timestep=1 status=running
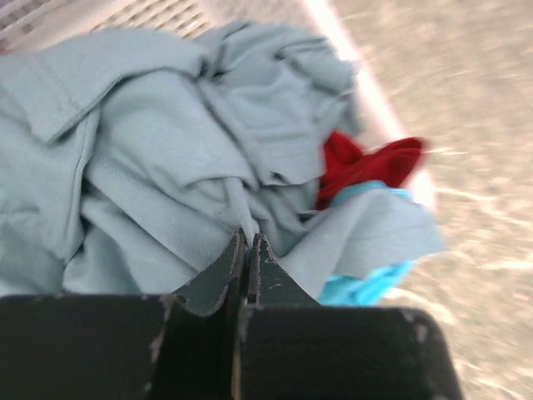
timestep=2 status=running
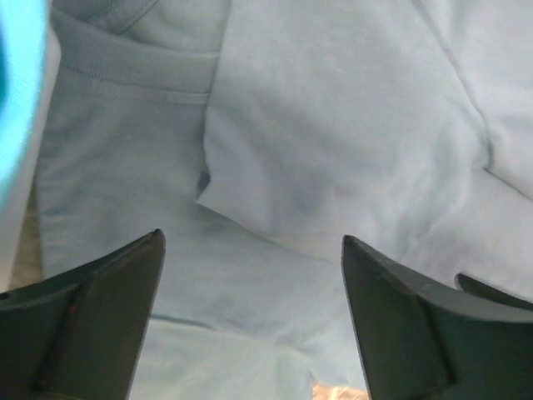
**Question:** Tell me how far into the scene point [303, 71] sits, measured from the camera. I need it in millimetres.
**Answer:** 189 millimetres

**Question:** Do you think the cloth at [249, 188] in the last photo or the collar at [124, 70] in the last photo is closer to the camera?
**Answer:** the collar

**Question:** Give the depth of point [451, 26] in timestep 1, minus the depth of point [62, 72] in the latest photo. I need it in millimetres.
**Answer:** 209 millimetres

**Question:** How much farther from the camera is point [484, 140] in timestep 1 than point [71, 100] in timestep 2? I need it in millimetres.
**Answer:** 225 millimetres

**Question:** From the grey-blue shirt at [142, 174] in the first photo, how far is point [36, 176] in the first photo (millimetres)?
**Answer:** 54 millimetres

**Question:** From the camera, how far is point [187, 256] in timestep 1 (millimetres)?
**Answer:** 159 millimetres

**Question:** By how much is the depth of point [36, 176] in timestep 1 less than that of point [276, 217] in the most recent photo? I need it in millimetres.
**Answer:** 64 millimetres

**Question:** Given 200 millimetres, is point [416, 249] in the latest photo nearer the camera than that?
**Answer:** no

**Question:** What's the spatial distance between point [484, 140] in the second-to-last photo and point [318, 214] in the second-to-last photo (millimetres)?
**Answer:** 303 millimetres

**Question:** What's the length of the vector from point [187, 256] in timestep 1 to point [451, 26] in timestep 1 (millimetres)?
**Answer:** 395 millimetres

